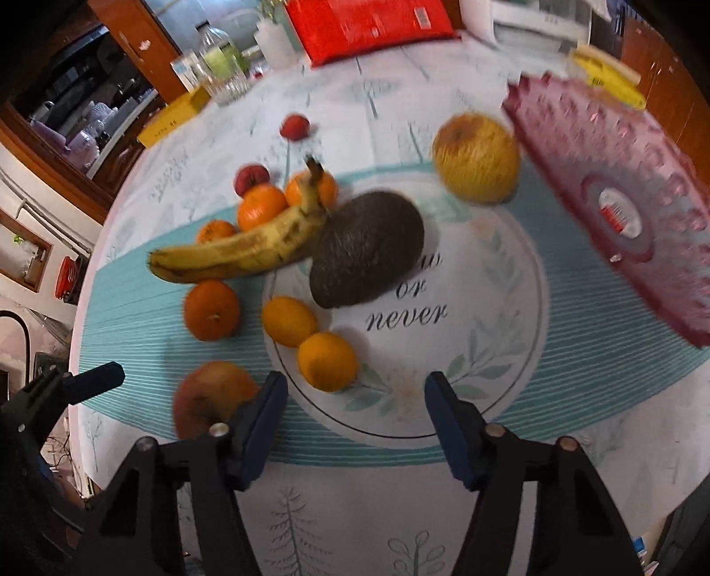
Q: Assuming the lens faces north, is the orange @ (211,306) west or east of the dark avocado?
A) west B) east
A: A
Q: Splitting the photo down the middle, which half would be wrong to throw away if the orange @ (211,306) is needed, left or right?
A) right B) left
A: B
Q: In this frame rotated by 180 degrees, is the red apple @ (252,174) to the right or left of the dark avocado?
A) left B) right
A: B
Q: If a portrait-mode effect kept the foreground crisp and blurred the background, which of the red apple or the dark avocado would end up blurrier?
A) the dark avocado B) the red apple
A: B
